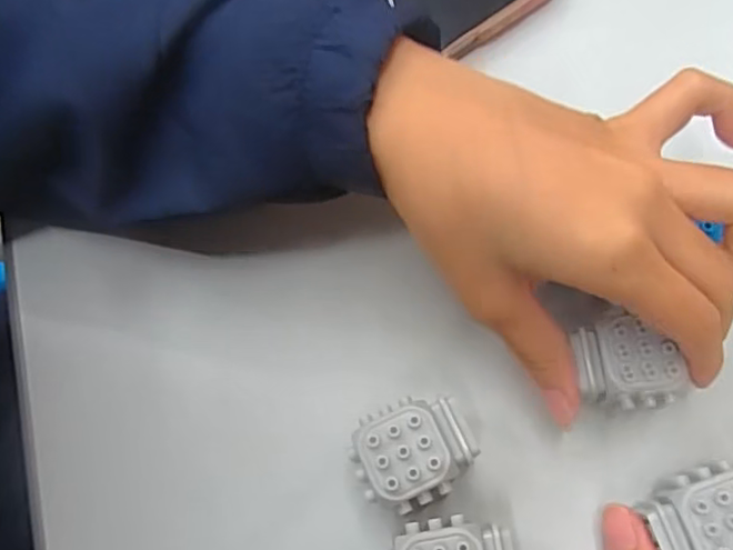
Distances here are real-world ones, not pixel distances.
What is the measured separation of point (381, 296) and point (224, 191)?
8.5 centimetres

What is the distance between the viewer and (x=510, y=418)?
0.27m

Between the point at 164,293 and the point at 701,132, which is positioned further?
the point at 164,293

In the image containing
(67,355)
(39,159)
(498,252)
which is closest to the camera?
(498,252)

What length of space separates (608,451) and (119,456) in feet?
0.65

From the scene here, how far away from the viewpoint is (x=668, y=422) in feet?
0.86

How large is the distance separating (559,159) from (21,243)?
0.24m

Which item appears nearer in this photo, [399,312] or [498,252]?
[498,252]

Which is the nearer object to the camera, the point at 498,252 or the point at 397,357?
the point at 498,252

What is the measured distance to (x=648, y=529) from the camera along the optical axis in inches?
9.09

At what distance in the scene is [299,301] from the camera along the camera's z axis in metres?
0.29

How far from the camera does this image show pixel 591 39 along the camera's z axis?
338mm

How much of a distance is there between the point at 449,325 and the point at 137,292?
0.14 metres

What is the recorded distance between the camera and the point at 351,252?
298mm

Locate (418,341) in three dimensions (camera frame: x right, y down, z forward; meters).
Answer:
(0.022, 0.028, 0.285)

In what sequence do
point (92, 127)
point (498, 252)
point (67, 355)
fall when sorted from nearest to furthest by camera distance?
point (498, 252) → point (92, 127) → point (67, 355)

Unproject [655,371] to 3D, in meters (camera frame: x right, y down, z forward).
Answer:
(0.105, 0.035, 0.236)

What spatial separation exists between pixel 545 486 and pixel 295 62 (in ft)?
0.60

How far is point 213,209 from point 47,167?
0.07 metres

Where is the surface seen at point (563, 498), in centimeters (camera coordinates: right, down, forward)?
(7.7, 8.7, 25.8)

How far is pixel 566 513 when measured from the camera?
0.26 meters

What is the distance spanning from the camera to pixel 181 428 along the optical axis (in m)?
0.28

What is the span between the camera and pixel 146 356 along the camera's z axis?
29.4 centimetres
